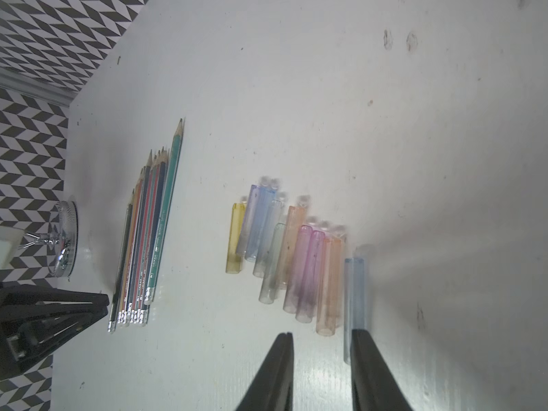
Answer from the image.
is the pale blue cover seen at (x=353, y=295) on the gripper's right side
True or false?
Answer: true
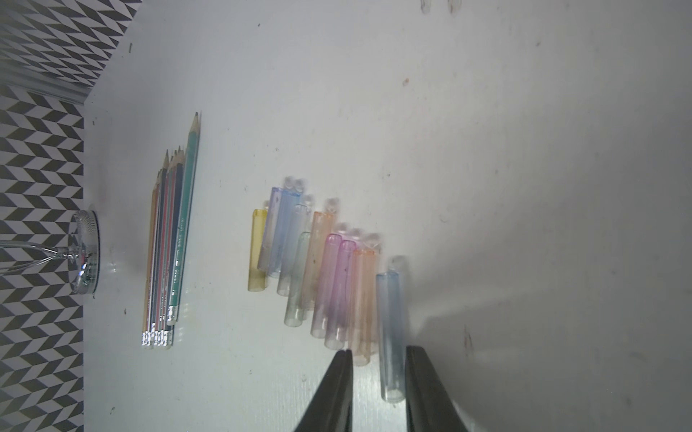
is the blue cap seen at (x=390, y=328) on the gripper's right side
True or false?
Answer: true
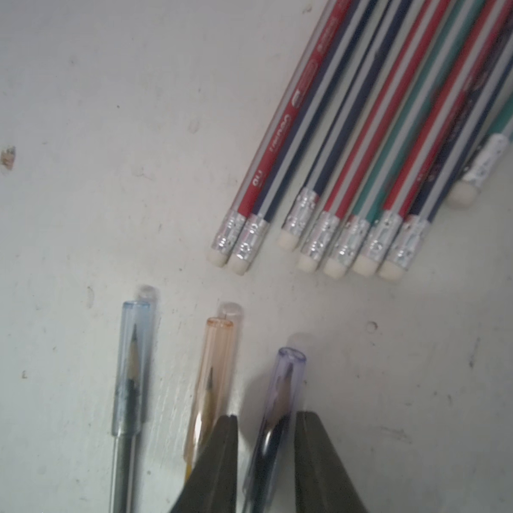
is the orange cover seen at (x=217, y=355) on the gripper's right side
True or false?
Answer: false
